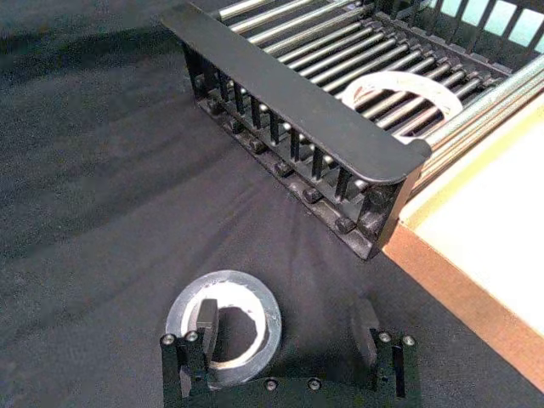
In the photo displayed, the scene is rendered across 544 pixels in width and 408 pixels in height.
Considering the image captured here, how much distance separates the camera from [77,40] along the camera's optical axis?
0.404 metres

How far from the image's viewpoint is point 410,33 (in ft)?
1.121

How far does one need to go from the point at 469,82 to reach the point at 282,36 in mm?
187

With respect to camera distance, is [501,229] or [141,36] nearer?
[501,229]

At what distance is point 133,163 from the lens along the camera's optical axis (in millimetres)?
272

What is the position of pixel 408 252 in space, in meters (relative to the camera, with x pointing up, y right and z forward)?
(-0.025, 0.078, 0.193)

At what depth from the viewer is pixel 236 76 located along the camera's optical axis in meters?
0.185

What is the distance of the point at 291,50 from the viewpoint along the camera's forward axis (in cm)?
34.6

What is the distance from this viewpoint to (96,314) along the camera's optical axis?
0.199m

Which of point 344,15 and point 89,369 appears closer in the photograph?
point 89,369

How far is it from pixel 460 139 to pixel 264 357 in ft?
0.508

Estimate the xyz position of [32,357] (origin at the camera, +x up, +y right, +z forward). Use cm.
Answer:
(-8.4, -13.6, 18.7)

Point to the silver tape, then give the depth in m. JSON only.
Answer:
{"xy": [223, 314], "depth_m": 0.192}

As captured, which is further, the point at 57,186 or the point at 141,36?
the point at 141,36

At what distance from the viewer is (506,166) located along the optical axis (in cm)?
24.8

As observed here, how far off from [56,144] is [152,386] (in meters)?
0.230

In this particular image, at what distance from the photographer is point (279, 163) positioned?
243 mm

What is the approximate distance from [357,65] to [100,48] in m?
0.296
